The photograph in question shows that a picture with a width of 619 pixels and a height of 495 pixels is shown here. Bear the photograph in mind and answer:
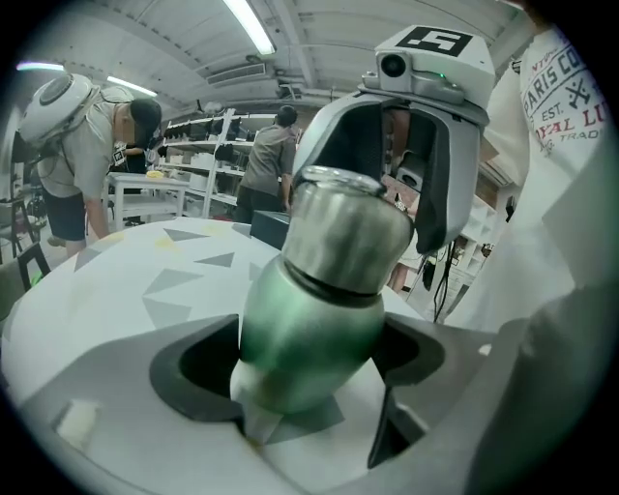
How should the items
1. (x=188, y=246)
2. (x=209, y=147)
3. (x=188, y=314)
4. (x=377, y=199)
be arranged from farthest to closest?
(x=209, y=147), (x=188, y=246), (x=188, y=314), (x=377, y=199)

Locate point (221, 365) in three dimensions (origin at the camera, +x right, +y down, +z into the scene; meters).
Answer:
(-0.049, 0.072, 0.063)

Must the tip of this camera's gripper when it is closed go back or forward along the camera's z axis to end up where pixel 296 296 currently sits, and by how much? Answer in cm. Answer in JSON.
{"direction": "back", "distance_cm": 4.8}

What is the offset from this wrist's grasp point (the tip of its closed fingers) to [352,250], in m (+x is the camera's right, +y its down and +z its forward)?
(0.012, -0.050, -0.049)

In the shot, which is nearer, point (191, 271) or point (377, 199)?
point (377, 199)

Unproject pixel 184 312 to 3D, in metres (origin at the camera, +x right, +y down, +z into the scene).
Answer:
(-0.118, 0.067, 0.110)

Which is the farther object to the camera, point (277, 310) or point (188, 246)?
point (188, 246)

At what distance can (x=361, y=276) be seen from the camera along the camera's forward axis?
6.2 centimetres

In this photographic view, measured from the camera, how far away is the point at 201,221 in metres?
0.361

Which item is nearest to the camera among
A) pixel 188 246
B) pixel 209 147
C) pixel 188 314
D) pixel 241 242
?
pixel 188 314

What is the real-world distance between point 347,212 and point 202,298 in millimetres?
169

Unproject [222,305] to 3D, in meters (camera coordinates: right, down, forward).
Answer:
(-0.090, 0.067, 0.140)

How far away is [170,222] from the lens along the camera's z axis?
0.282 meters

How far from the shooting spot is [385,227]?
2.36 inches

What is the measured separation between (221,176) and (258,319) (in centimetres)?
288.6

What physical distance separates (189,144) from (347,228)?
330.6 cm

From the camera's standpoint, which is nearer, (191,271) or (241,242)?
(191,271)

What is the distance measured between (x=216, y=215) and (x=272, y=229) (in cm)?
261.6

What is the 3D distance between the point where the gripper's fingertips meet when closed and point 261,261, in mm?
177

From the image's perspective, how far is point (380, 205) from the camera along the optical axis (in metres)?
0.060

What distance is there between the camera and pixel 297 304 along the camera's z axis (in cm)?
6.1

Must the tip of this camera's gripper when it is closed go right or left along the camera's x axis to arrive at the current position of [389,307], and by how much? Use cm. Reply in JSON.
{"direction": "right", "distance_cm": 15.1}

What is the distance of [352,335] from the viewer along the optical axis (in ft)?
0.195

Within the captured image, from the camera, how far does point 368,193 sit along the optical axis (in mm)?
61

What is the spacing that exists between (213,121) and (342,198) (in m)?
2.954

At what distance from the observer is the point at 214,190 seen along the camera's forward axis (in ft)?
6.836

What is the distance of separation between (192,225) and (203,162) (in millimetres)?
2441
